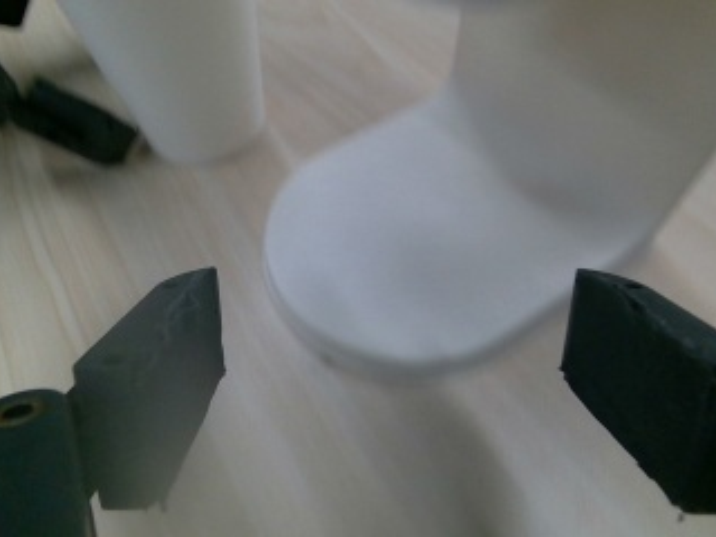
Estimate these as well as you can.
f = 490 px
how far behind the spot at column 330, row 359, depth-wise, is the spot at column 515, row 121, in cm? Number only. 3.3
how far behind the single cup near column 171, row 72, depth-wise, is the spot at column 383, row 142, in cm? Number only. 3.7
how far behind the spot at column 280, row 448, depth-wise, is the spot at column 457, row 253, in cm? Number only. 3.0
depth of the spot at column 605, row 482
Answer in cm. Number only. 13.3
